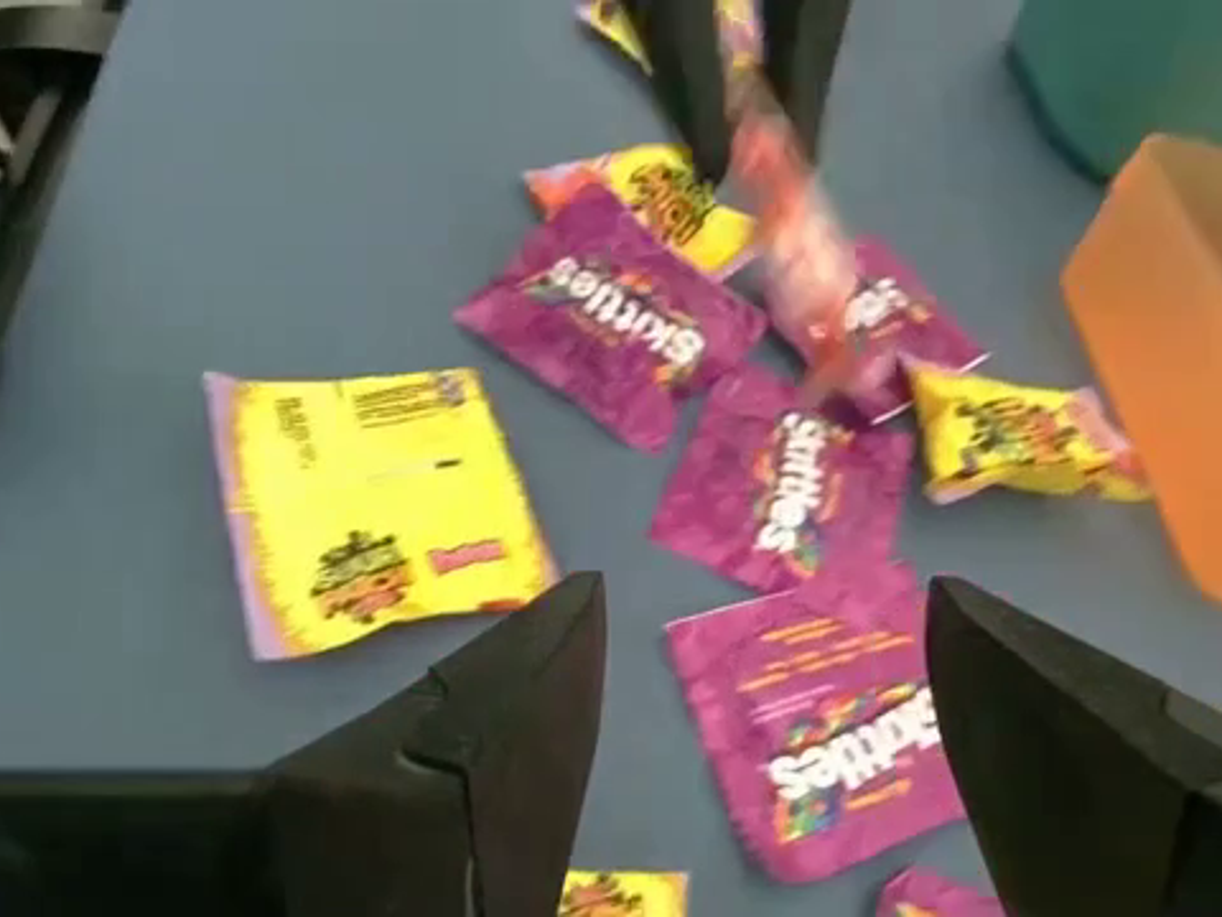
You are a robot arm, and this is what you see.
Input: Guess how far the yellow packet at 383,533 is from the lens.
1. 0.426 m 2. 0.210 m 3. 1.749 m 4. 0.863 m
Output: 2. 0.210 m
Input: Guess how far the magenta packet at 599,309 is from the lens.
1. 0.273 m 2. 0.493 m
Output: 1. 0.273 m
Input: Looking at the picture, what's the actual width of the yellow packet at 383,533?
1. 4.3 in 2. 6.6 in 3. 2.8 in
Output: 3. 2.8 in
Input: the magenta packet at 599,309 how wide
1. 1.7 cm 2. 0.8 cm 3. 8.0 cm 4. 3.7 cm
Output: 3. 8.0 cm
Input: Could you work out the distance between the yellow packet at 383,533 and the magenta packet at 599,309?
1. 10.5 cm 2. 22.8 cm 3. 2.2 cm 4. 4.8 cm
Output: 1. 10.5 cm
